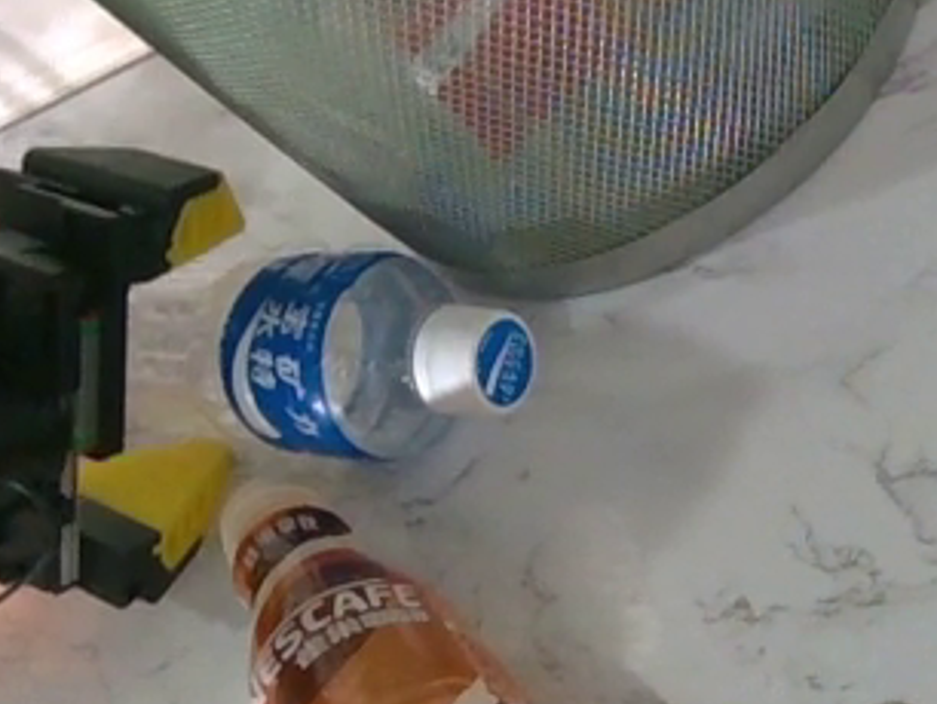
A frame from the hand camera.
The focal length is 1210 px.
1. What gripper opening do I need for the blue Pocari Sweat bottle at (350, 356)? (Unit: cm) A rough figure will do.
My estimate is 6 centimeters.
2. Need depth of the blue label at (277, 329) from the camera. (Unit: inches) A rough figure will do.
The depth is 14 inches.
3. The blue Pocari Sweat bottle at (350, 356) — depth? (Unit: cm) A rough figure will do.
It's 34 centimeters away.
